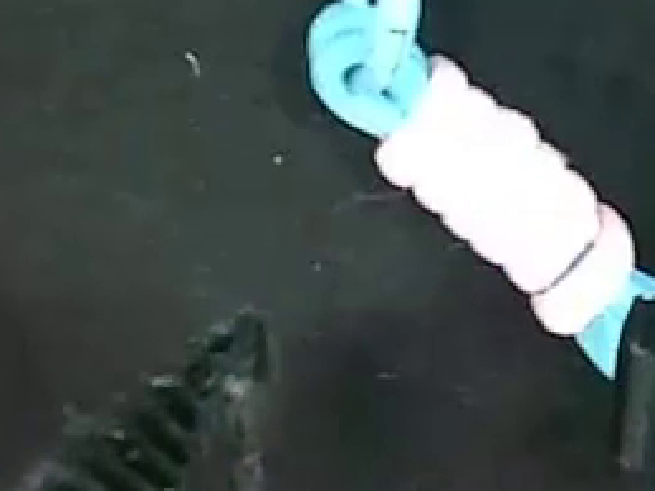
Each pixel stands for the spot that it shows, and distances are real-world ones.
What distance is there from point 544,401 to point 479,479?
1.7 cm

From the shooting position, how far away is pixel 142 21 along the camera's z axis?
0.138 metres

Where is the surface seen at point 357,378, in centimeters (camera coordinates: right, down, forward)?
(0.4, 1.9, 16.1)

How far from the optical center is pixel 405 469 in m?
0.168

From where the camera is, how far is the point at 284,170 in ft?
0.480

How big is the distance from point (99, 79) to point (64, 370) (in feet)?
0.147

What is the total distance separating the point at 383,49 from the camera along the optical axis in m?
0.130

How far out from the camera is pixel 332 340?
6.23 inches

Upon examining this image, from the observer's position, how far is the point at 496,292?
0.501 feet

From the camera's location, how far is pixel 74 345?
0.162 meters

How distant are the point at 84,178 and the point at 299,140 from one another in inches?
1.12

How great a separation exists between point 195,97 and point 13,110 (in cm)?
2.3

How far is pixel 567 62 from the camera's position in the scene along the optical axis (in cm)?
13.5

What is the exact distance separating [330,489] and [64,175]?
0.199ft

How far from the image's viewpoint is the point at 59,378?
0.540 ft

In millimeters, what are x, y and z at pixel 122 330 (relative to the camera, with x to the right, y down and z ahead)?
(-28, 12, 160)

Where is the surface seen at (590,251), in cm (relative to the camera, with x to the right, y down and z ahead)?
(3.2, 0.1, 13.8)

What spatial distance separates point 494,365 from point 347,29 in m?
0.054
